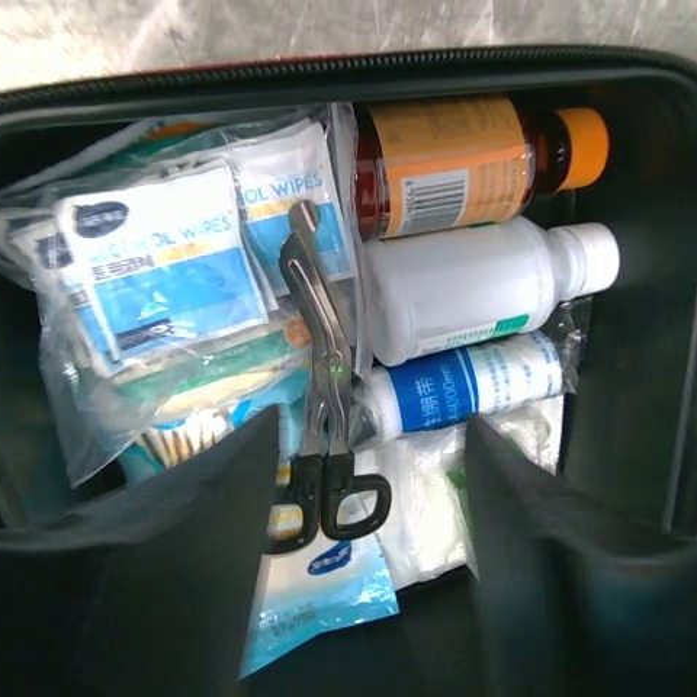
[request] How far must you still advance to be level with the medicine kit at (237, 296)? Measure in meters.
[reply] 0.04 meters or so.
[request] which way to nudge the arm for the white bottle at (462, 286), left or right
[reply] For the white bottle at (462, 286), it's right.
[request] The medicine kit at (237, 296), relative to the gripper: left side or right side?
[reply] Left, as far as I can tell.
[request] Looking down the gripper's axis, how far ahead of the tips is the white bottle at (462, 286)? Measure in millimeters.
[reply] Close to 62 millimeters.
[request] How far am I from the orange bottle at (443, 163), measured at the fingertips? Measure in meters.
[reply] 0.08 meters from the fingertips.
